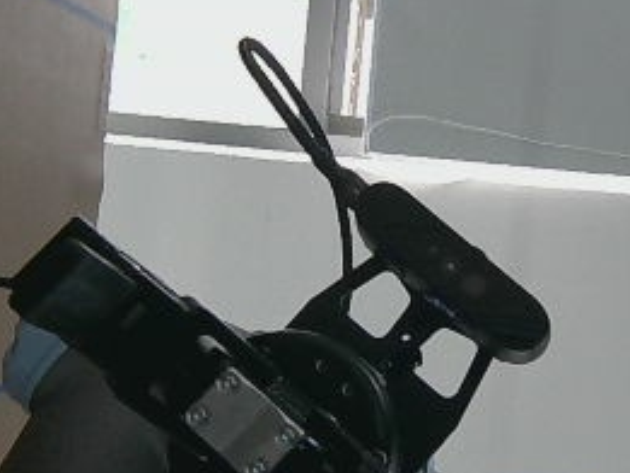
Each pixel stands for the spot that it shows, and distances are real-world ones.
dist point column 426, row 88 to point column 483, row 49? Roughly 15.5 centimeters in a straight line.
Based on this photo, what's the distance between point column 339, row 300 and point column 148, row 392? Somewhere around 14.2 centimeters.
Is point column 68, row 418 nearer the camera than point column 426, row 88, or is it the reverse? Point column 68, row 418 is nearer the lens.
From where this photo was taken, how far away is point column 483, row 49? The camera is 246.6 centimeters from point column 483, row 49.
